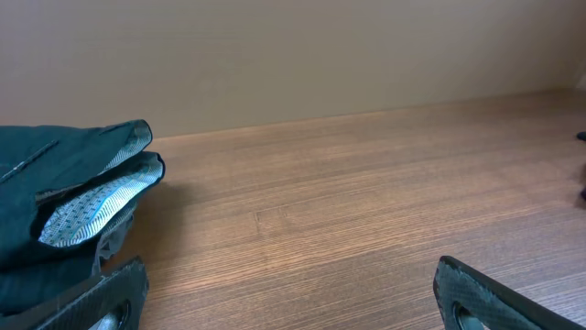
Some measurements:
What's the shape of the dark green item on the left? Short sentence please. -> It's an irregular, folded shape with a rounded flap sticking out to the right.
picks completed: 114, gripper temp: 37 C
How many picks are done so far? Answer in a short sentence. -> 114 picks are done so far.
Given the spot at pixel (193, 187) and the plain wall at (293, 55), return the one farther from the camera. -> The plain wall at (293, 55)
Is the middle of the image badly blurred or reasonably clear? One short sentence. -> It's reasonably clear, with the grain lines visible.
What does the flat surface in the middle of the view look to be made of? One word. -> Wood
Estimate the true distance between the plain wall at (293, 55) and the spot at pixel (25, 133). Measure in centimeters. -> 42.9 centimetres
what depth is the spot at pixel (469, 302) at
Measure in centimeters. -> 7.7 centimetres
